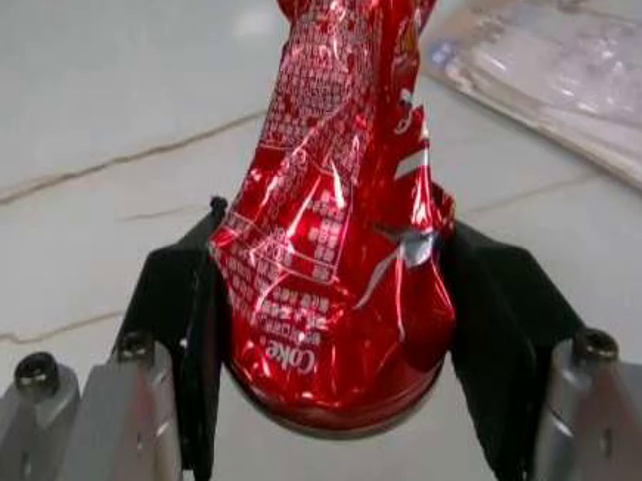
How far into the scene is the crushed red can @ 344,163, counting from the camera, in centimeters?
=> 10.9 centimeters
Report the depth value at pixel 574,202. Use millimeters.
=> 239 millimeters
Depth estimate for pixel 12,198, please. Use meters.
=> 0.281 meters
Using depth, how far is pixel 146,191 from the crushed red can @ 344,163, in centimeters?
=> 19.7 centimeters
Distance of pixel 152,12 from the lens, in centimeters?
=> 39.9 centimeters
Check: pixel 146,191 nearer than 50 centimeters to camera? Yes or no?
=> Yes
